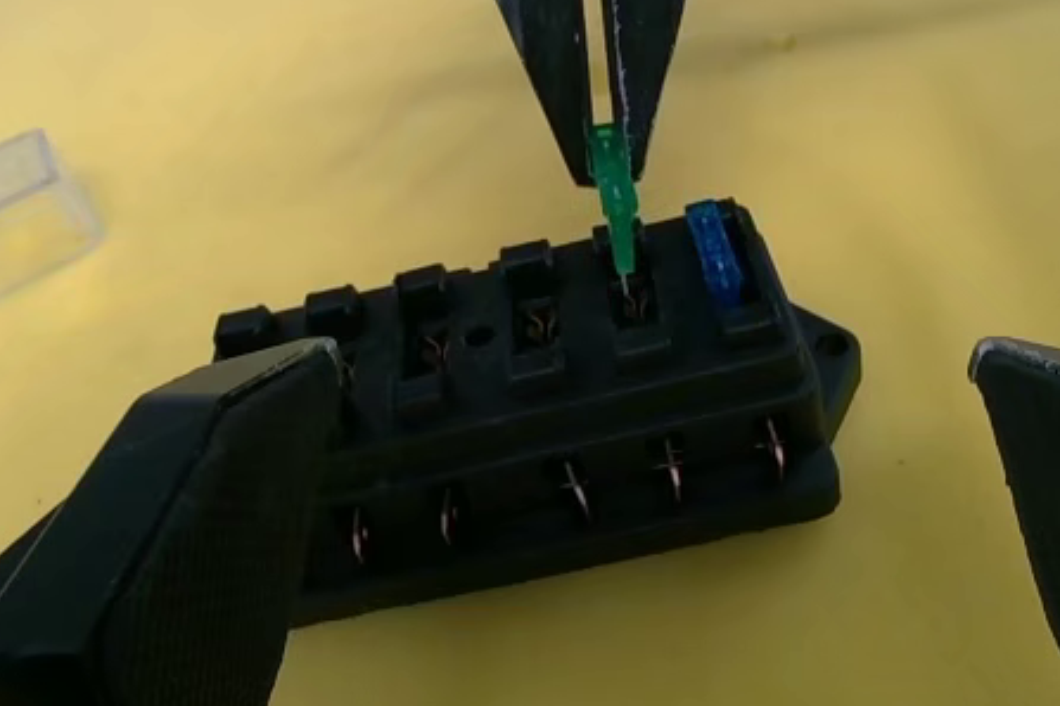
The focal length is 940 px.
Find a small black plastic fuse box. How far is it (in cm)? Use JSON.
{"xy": [551, 418], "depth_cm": 12.9}
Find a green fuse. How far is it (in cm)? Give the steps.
Position in the image: (608, 143)
Opposite edges: (604, 127), (630, 274)
Apparent span = √((630 - 604)² + (274 - 127)²) = 149 px
Actual span ≈ 2.2 cm
Depth = focal length · actual span / apparent span = 940 · 2.2 / 149 = 13.9 cm
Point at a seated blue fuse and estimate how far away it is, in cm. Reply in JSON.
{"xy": [719, 261], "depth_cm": 13.4}
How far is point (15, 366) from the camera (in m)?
0.207
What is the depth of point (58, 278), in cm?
22.9
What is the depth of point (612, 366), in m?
0.132
